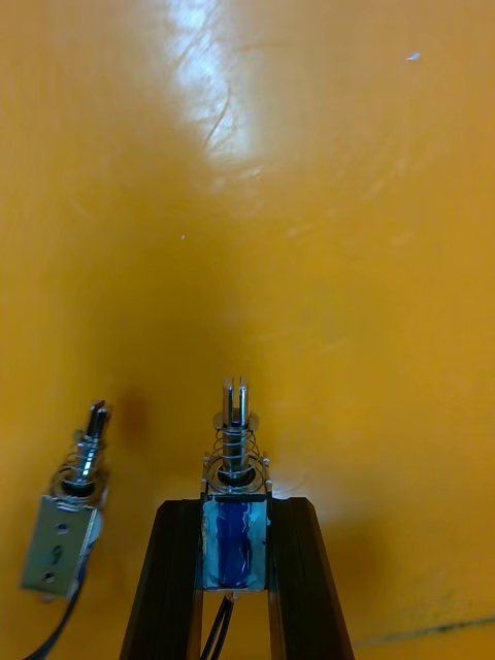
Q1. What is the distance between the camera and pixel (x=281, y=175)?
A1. 3.8 in

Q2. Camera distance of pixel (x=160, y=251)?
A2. 3.9 in

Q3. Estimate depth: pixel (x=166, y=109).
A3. 3.5 in

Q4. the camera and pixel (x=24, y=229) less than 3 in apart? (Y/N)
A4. N

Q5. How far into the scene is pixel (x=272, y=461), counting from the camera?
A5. 4.7 in

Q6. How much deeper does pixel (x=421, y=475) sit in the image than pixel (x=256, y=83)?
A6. 1.4 in

